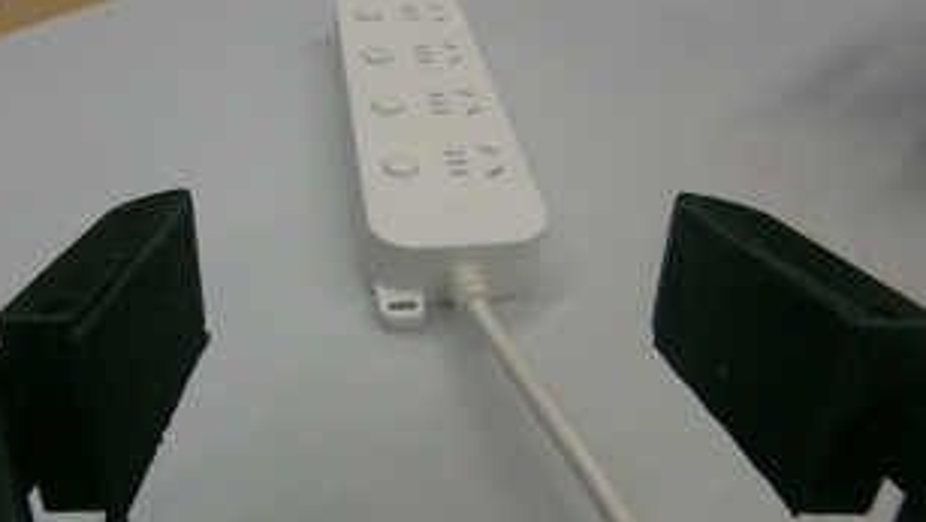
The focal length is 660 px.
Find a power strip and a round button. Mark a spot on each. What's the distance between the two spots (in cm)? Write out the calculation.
Power strip: at (450, 212), depth: about 24.4 cm
Round button: at (402, 164), depth: about 26.0 cm
Offset across the image: about 2.7 cm
Depth offset = 26.0 - 24.4 = 1.6 cm
Distance = sqrt(offset across the image^2 + depth offset^2) = sqrt(2.7^2 + 1.6^2) = 3.1 cm
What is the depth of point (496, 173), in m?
0.26
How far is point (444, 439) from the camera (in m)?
0.21
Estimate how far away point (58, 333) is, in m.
0.07
